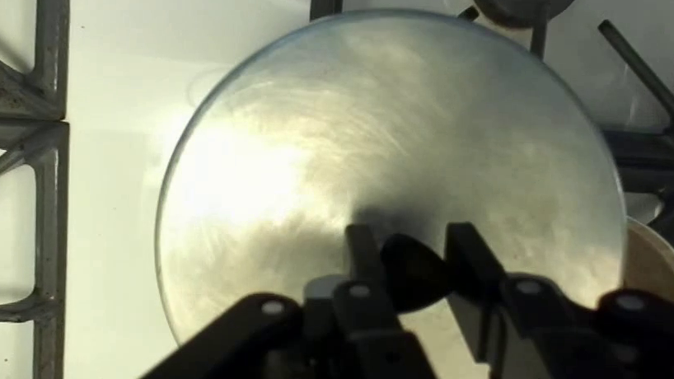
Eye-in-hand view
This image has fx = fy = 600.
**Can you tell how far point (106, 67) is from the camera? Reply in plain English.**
Around 352 millimeters.

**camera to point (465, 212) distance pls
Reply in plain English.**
About 196 millimeters from the camera.

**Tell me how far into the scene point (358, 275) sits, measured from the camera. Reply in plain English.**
It's about 138 millimeters away.

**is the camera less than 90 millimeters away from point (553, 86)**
no

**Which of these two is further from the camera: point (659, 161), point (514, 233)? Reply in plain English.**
point (659, 161)

